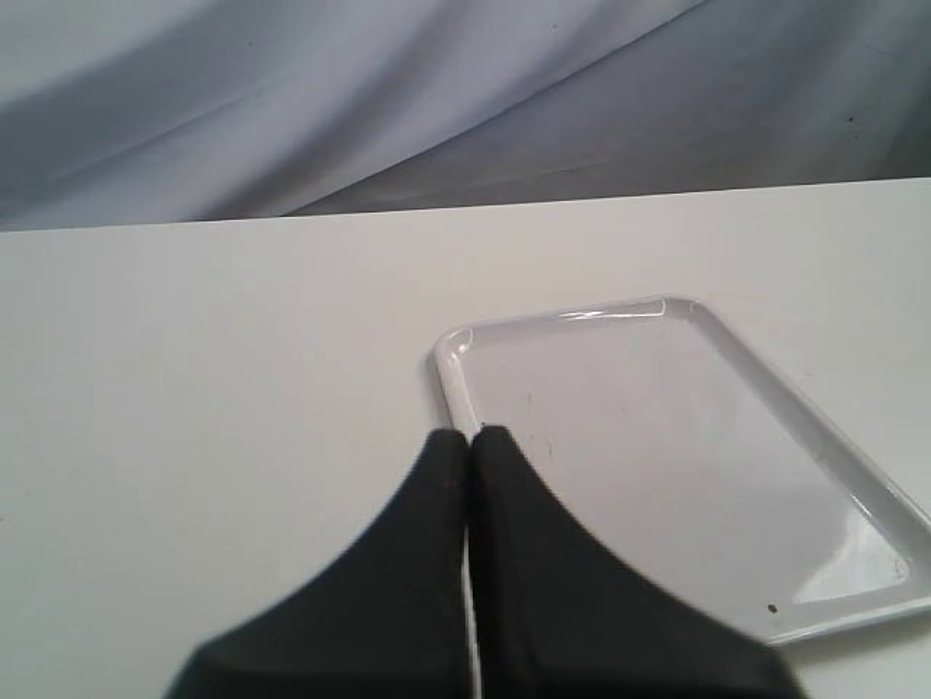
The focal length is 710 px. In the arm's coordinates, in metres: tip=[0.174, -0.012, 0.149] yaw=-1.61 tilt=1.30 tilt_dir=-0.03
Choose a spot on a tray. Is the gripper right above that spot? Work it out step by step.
Tray: at (684, 436)
Going straight down, the gripper lands: below the picture
Offset right in the picture: about 0.112 m
Offset up in the picture: about 0.199 m
Picture right, in the arm's axes = (cos(yaw), sin(yaw)) = (cos(-1.61), sin(-1.61)) = (-0.039, -0.999)
Picture up, in the arm's axes = (-sin(yaw), cos(yaw)) = (0.999, -0.039)
Move = offset right * picture right + offset up * picture up = 0.112 * (-0.039, -0.999) + 0.199 * (0.999, -0.039) = (0.194, -0.120) m
Target = tip + move = (0.174, -0.012) + (0.194, -0.120) = (0.368, -0.132) m
Distance to move = sqrt(0.194^2 + (-0.120)^2) = 0.228 m
Lined up (within 0.02 m)? 0.228 >= 0.02, so no
